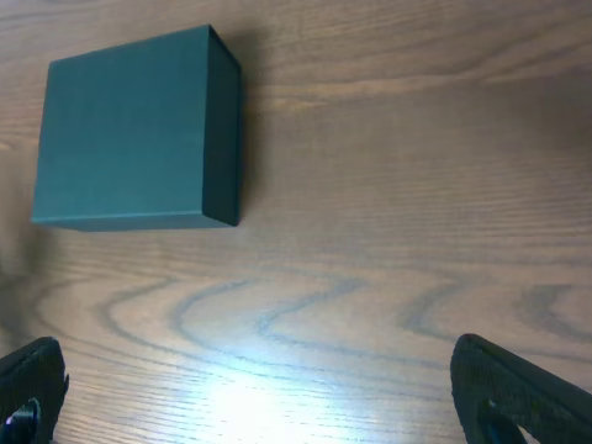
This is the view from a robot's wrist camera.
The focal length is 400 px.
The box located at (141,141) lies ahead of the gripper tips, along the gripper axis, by 12 in.
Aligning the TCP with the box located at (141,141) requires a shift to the left.
